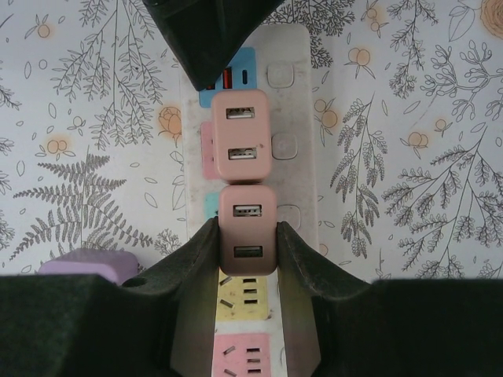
Grasp planning: width of the plug at 241,125 (cm)?
Answer: 2.5 centimeters
What's the biggest dimension of the plug at 241,125?
A. 4.0 centimeters B. 1.9 centimeters
Answer: A.
Out of the plug at 241,125 and the white power strip, which is closer in?
A. the plug B. the white power strip
Answer: A.
